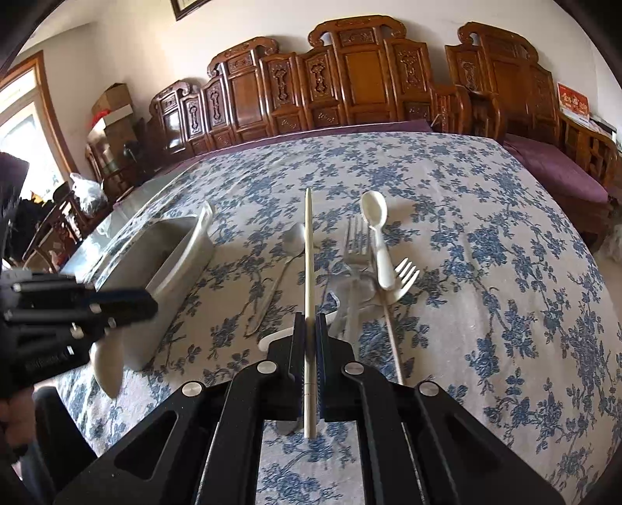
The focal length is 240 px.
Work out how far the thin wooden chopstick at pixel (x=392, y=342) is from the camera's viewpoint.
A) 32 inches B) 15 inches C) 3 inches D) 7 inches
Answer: D
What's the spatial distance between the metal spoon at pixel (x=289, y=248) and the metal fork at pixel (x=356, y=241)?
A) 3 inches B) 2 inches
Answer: A
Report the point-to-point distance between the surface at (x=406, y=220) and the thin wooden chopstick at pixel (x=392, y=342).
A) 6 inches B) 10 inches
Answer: A
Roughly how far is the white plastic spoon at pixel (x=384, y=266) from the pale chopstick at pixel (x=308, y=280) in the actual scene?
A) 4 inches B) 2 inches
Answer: A
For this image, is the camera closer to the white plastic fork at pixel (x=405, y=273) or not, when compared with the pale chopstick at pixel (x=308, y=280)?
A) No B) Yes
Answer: A
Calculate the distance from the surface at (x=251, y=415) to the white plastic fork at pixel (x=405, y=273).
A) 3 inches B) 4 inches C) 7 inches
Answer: C
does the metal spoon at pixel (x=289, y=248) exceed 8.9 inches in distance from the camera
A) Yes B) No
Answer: A
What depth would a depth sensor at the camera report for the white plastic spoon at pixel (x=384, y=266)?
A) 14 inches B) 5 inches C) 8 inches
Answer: C
